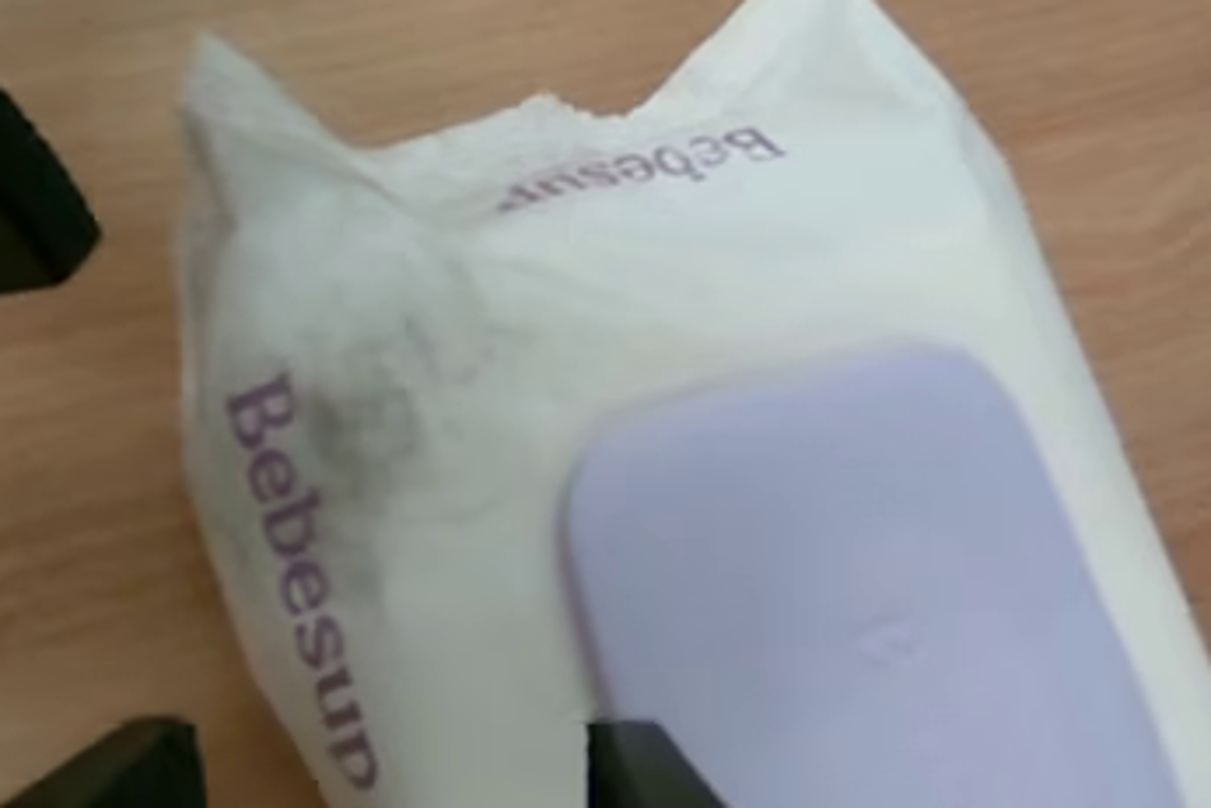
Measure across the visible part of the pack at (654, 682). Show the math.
True size ≈ 11.4 cm
Edges: (326, 800), (1144, 508)
Size in pixels = sqrt((1144 - 326)^2 + (800 - 508)^2) = 869 px
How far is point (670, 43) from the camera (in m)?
0.263
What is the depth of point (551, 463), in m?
0.160
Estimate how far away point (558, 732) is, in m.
0.154
